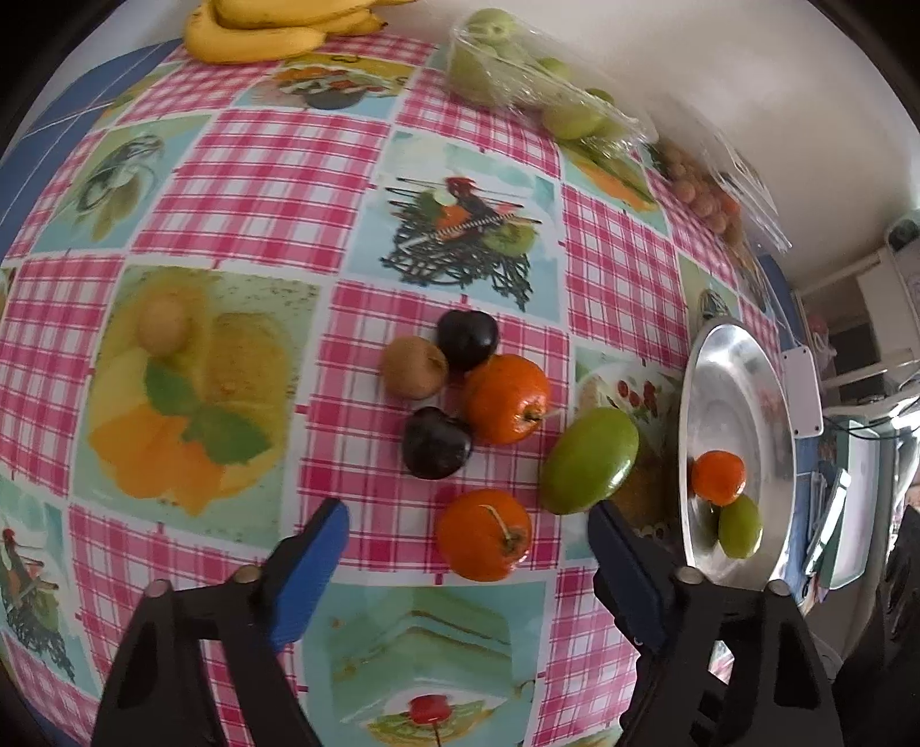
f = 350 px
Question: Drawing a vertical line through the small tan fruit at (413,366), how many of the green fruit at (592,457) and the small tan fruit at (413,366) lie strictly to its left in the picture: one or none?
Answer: None.

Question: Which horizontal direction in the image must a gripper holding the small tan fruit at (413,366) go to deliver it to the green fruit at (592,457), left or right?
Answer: Right.

